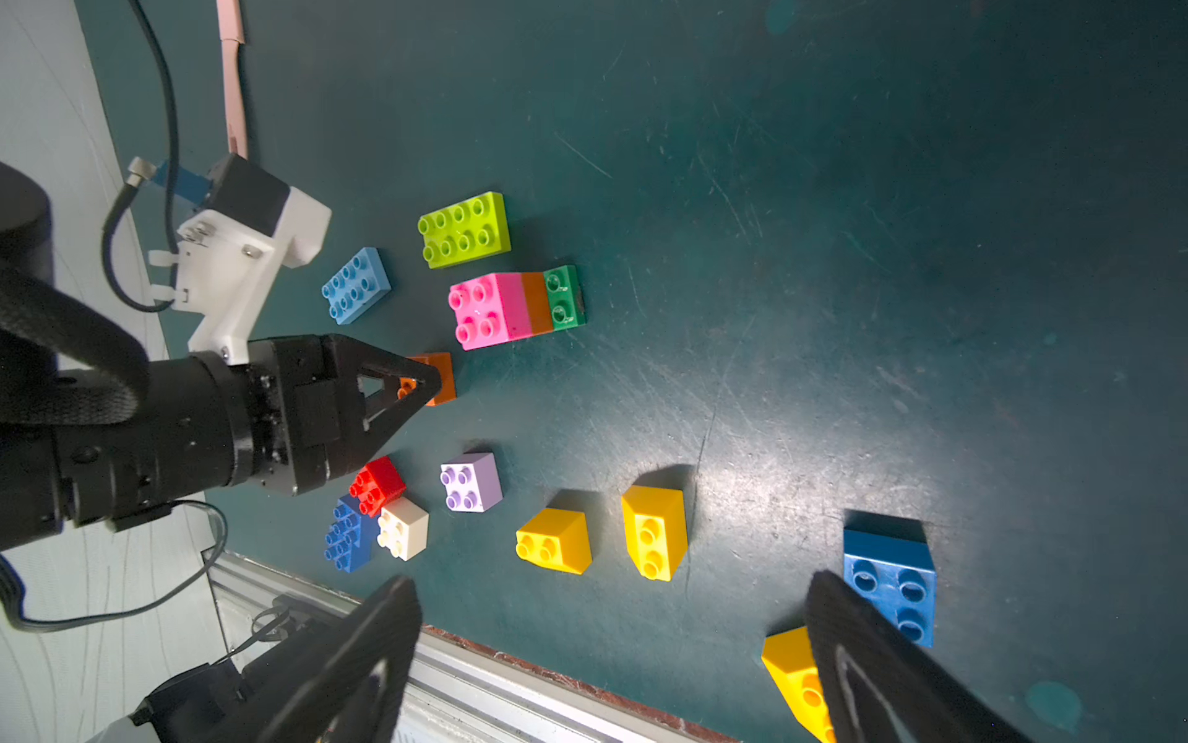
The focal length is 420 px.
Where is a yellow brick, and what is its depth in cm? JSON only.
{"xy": [653, 506], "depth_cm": 21.3}
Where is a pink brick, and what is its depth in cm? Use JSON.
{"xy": [489, 303], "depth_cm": 20.6}
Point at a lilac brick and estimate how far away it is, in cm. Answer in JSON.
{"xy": [468, 475], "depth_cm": 27.4}
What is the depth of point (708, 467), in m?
0.217
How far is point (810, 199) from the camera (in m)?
0.177
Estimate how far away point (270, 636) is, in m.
0.430
